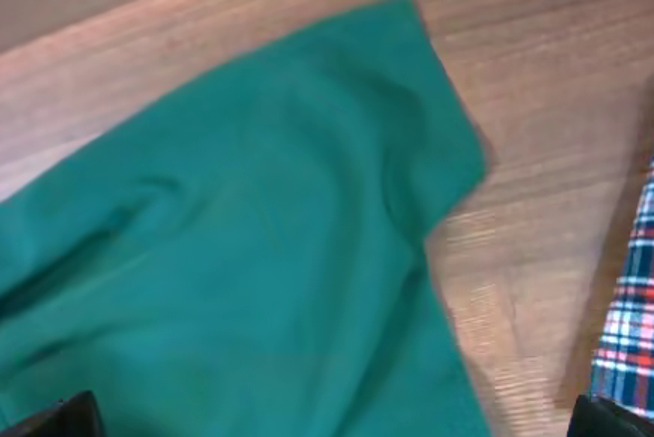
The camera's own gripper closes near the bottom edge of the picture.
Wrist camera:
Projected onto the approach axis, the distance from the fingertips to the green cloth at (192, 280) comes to 22.6 centimeters.
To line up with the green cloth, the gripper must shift left.
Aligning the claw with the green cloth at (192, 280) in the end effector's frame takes 10.9 centimeters left and 9.7 centimeters down.
